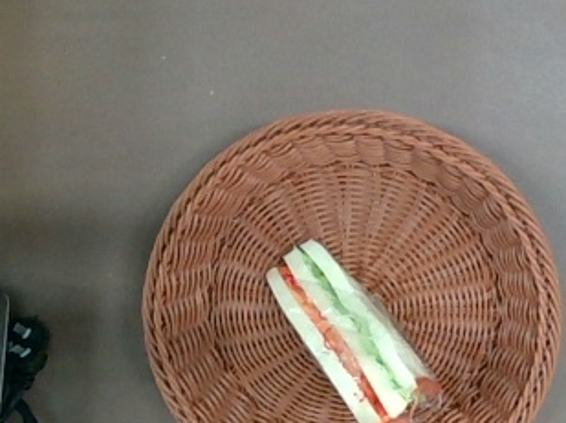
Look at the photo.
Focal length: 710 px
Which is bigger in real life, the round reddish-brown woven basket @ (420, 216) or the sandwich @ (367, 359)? The round reddish-brown woven basket.
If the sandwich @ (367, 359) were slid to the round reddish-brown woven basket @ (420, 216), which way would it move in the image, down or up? Up.
